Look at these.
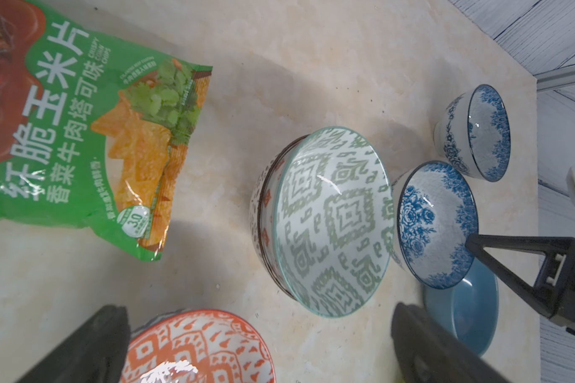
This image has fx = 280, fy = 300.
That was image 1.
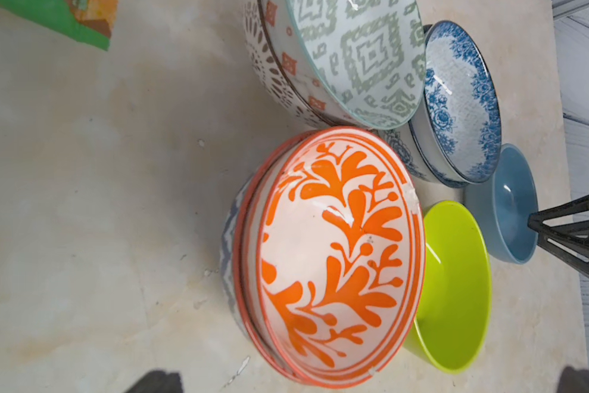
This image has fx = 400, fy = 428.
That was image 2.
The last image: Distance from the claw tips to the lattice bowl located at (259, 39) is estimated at 14.7 centimeters.
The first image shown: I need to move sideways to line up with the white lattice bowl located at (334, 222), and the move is 7.2 centimeters right.
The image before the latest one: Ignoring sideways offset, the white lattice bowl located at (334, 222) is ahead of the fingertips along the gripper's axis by 12.7 centimeters.
